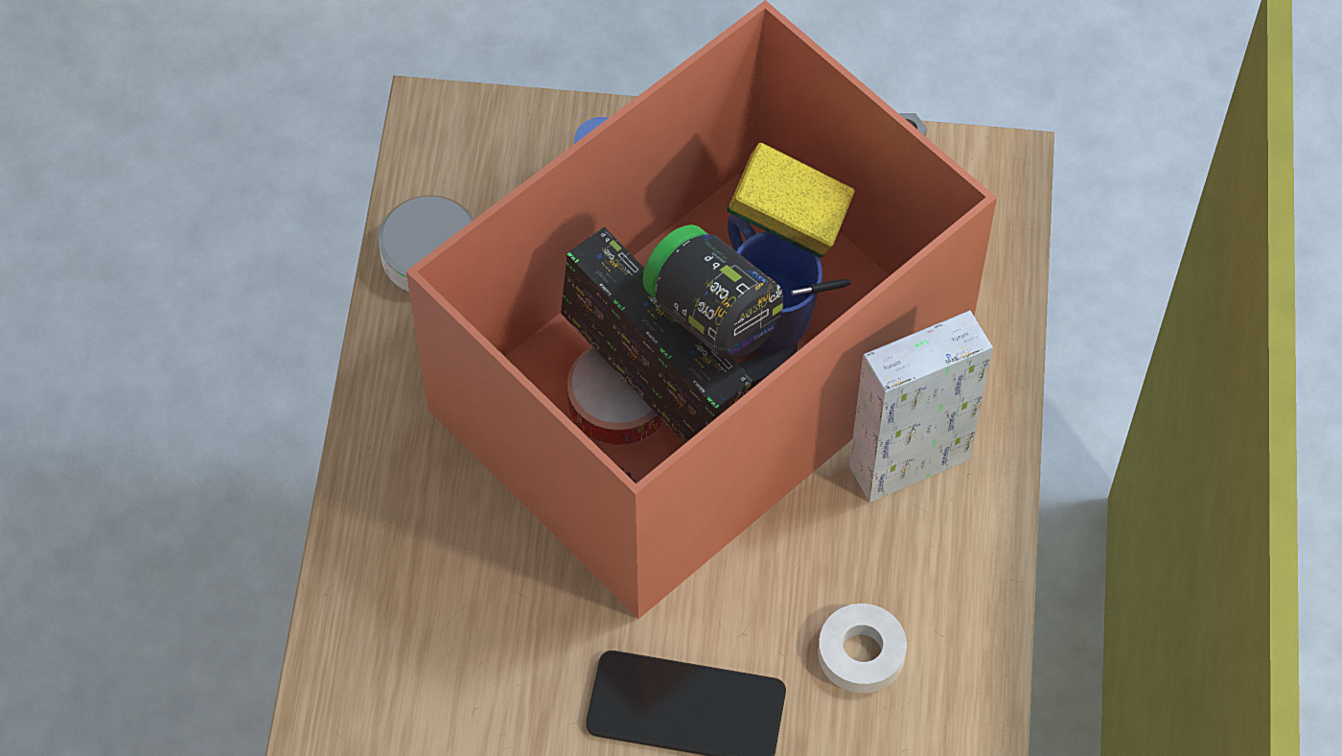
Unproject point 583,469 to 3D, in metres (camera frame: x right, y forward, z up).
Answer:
(-0.066, 2.047, -0.069)

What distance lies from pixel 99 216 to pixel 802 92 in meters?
1.24

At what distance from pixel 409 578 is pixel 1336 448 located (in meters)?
1.29

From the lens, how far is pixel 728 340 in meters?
2.08

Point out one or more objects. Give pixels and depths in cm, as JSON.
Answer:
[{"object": "jar", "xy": [713, 292], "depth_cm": 207.8}, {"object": "box", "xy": [918, 405], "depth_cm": 211.4}]

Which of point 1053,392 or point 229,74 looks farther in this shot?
point 229,74

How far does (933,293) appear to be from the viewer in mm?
2157

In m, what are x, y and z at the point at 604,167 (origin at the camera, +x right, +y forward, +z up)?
(-0.054, 2.189, 0.169)

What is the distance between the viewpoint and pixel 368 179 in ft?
10.60

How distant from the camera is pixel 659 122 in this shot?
7.239 ft

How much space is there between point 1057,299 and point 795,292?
101.9 cm

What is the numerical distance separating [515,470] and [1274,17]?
71.3 cm

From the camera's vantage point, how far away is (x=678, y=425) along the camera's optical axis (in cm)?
220.5

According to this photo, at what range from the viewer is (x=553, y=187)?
214.9 centimetres

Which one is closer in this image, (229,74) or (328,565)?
(328,565)

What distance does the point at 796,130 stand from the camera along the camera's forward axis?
2.30m

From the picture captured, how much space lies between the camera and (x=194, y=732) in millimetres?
2886

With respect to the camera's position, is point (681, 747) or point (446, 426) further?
point (446, 426)
